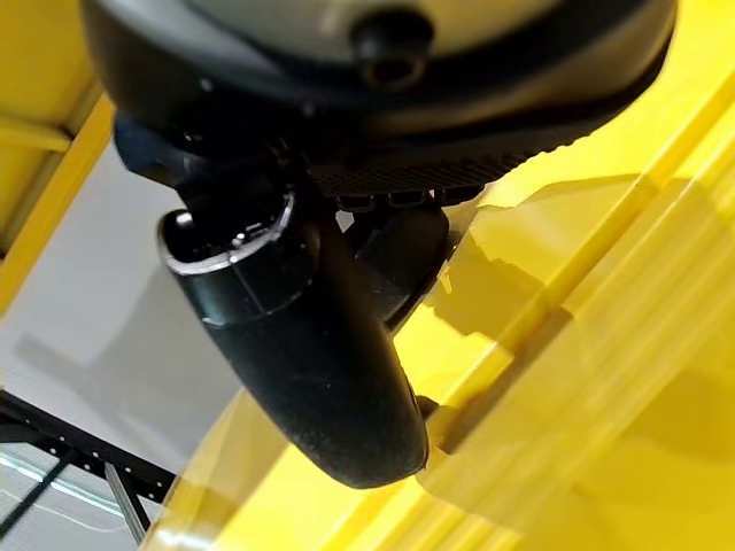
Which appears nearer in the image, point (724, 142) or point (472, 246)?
point (724, 142)

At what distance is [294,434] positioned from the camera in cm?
7.0

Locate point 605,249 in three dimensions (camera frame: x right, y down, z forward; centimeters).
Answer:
(6.9, -1.1, 10.0)

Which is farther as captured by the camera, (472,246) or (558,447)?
(472,246)

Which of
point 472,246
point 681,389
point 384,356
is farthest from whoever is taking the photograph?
point 472,246

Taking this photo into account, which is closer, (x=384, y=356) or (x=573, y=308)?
(x=384, y=356)

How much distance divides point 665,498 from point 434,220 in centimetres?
12.8

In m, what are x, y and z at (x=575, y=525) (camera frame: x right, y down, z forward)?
(0.061, 0.070, 0.100)

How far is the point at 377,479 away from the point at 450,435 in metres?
0.036

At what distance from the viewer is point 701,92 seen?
0.099 m

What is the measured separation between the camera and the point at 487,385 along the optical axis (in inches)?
4.16

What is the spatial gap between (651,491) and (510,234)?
92mm

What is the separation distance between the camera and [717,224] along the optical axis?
0.295 ft

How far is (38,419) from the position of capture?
56.8 cm

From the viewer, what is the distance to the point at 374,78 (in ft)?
0.147

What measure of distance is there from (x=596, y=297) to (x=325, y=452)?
0.268ft

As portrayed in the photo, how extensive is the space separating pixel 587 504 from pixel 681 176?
3.78 inches

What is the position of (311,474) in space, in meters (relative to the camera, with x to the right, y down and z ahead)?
(-0.024, 0.081, 0.149)

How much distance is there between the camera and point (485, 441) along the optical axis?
102 mm

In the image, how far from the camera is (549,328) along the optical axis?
101mm

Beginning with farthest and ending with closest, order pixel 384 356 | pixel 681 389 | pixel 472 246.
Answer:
pixel 472 246, pixel 681 389, pixel 384 356

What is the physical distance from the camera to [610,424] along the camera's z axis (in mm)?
98
